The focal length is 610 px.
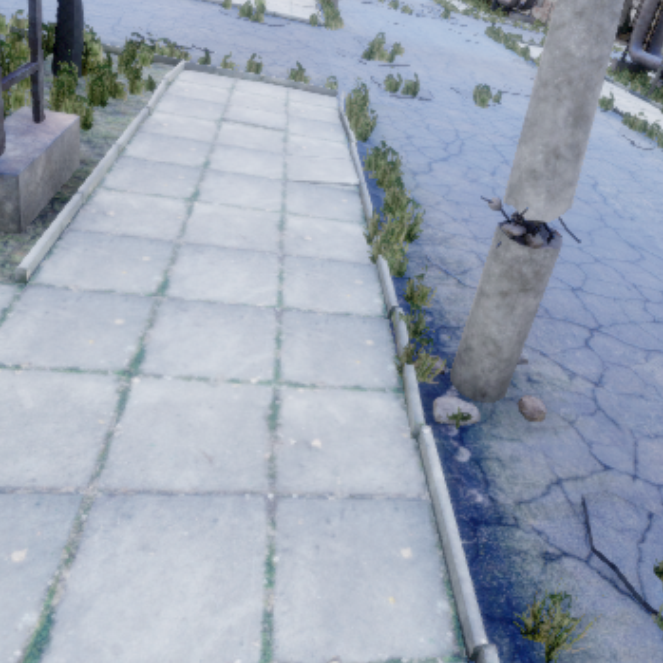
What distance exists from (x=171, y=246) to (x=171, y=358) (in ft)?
5.62

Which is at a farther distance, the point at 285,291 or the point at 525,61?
the point at 525,61

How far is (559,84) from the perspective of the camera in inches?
146

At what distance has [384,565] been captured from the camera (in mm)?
3670

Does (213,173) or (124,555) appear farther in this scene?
(213,173)

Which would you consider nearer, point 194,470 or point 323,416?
point 194,470

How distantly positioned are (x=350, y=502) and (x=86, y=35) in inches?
402

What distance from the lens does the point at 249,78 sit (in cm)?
1179

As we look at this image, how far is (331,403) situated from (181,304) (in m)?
1.63

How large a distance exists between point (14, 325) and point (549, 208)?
3982 mm

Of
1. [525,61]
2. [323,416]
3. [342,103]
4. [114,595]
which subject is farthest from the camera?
[525,61]

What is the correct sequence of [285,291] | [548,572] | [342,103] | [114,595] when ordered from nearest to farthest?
[114,595]
[548,572]
[285,291]
[342,103]

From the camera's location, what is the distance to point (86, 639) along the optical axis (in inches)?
126

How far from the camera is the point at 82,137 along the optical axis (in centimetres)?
795

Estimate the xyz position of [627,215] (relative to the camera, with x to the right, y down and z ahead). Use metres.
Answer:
(4.88, -1.90, 9.29)

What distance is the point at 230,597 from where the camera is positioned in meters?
3.43

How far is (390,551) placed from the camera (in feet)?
12.3

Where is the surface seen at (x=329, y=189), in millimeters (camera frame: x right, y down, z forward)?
(-6, -1925, 7998)

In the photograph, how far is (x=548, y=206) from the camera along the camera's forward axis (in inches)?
159

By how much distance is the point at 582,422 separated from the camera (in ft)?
16.1

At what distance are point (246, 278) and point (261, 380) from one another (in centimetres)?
144

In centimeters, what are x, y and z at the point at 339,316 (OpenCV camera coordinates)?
(9, -17, 561)

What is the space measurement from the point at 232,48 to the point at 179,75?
3367 millimetres
